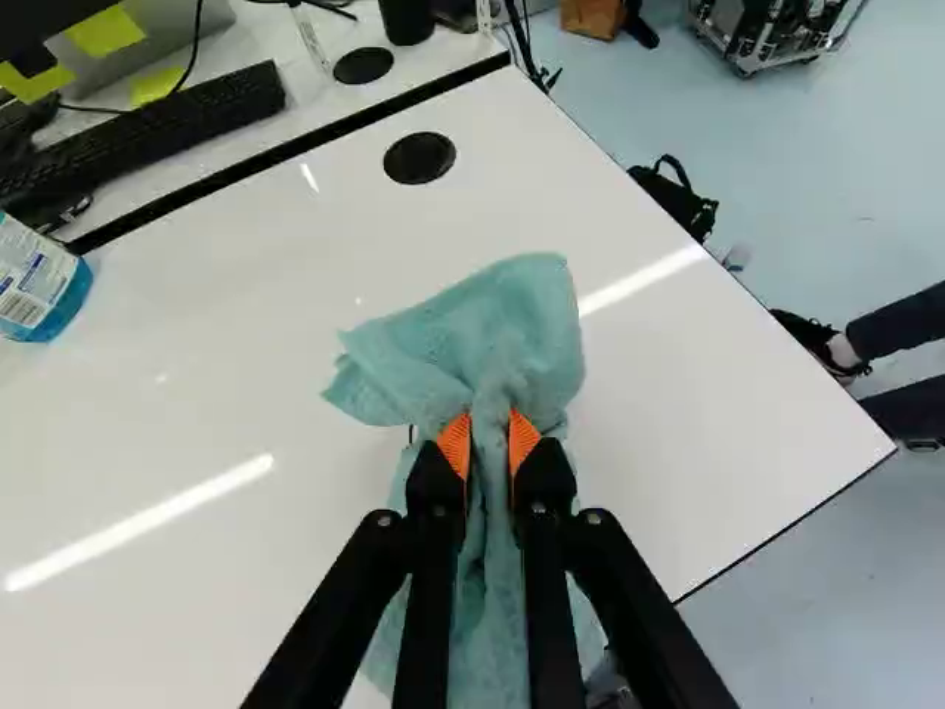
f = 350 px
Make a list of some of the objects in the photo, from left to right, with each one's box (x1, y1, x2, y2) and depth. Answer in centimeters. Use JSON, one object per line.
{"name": "black keyboard", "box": [0, 61, 285, 208], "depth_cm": 45.5}
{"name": "yellow sticky note", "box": [131, 66, 185, 108], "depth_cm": 52.8}
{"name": "black shoe", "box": [623, 15, 660, 50], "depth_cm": 173.7}
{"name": "black shoe", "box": [769, 309, 873, 384], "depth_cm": 103.9}

